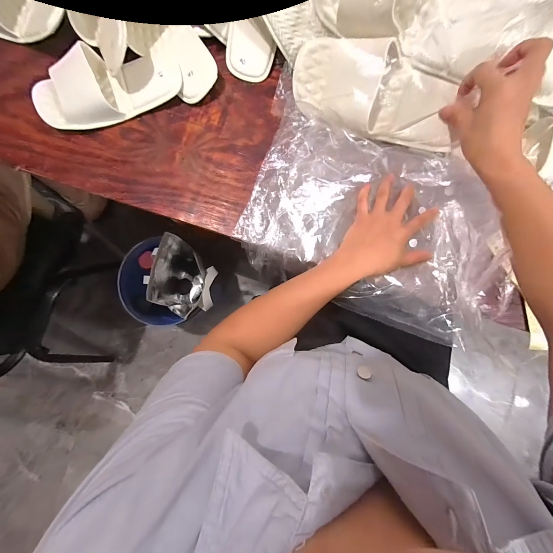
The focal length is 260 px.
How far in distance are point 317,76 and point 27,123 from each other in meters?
0.489

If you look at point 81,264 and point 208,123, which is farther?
point 81,264

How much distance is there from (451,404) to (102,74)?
661 millimetres

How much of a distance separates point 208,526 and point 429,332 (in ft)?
1.229

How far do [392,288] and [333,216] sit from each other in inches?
5.73

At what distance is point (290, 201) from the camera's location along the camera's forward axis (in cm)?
41.1

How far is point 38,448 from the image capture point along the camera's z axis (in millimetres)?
1030

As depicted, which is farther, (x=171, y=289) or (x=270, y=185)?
(x=171, y=289)

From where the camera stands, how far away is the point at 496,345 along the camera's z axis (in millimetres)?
1034

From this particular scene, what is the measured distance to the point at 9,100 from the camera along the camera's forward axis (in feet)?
1.469

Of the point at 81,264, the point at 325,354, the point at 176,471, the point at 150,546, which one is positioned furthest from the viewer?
the point at 81,264

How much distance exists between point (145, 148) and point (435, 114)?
0.448 meters

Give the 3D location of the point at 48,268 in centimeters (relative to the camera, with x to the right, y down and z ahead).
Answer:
(-72.2, -2.6, 82.7)

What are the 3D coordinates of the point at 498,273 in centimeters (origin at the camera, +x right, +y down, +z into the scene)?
(31.8, -0.4, 37.2)

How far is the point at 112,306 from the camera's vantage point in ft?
3.782

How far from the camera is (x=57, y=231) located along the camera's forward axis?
88.3 centimetres

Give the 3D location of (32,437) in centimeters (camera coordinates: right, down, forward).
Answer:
(-93.8, 62.1, 100.2)

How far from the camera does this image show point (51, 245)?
845 mm

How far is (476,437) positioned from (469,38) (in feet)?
1.484

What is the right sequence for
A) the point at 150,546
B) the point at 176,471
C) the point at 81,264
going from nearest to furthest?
the point at 150,546, the point at 176,471, the point at 81,264

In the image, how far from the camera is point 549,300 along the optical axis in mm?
289

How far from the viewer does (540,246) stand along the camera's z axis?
292 millimetres

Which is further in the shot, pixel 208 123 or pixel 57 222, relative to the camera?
pixel 57 222
